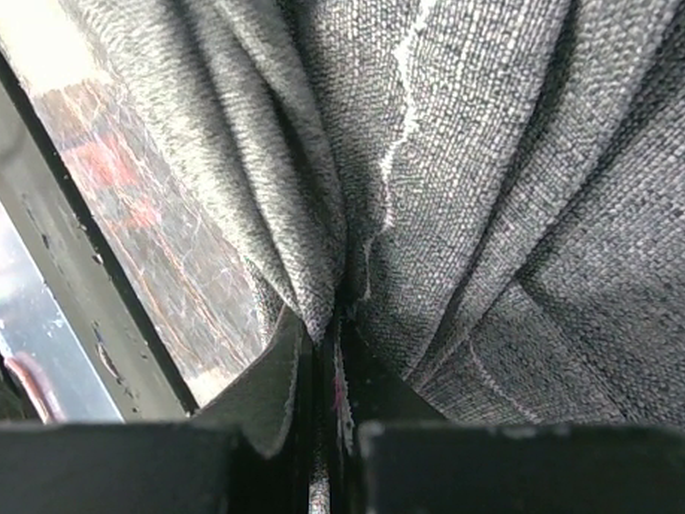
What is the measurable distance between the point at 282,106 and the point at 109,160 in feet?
0.47

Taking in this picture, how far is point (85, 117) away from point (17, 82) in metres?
0.09

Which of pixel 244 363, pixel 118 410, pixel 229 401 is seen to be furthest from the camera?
pixel 118 410

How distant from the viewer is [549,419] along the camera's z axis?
0.12m

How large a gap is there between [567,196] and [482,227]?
1.5 centimetres

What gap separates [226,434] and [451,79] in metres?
0.07

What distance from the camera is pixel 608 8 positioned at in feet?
0.24

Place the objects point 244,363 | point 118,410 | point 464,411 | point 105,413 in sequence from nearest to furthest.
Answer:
point 464,411
point 244,363
point 118,410
point 105,413

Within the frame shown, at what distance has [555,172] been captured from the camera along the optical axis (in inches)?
3.51

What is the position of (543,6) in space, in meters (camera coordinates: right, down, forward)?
(0.026, -0.032, 0.074)

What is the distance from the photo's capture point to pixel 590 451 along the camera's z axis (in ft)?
0.11

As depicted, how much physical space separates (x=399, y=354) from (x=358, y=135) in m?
0.05

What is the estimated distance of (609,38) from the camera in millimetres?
74

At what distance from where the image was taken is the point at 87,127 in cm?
23.1

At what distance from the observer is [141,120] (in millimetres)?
195

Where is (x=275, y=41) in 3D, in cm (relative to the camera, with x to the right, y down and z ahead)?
(-1.2, -3.9, 10.4)

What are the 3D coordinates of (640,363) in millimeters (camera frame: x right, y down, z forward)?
(50, 18, 99)

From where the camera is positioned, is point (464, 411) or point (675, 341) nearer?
point (675, 341)

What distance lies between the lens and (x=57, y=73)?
0.751 feet

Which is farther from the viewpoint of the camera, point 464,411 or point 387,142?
point 464,411

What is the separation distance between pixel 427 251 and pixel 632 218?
0.115 ft

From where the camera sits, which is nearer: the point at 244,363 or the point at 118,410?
the point at 244,363

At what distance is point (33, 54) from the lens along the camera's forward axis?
0.24 meters
